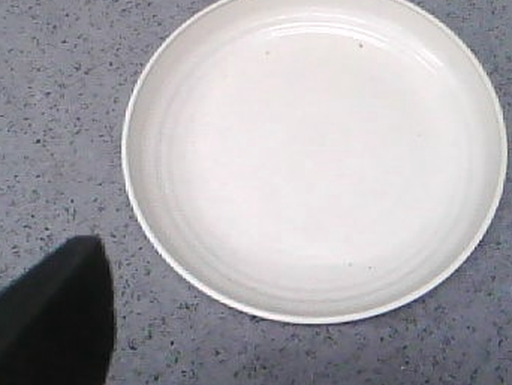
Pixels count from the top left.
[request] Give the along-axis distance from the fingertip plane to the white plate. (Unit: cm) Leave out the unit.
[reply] 25.9
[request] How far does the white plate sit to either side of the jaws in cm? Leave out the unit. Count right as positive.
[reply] -0.7
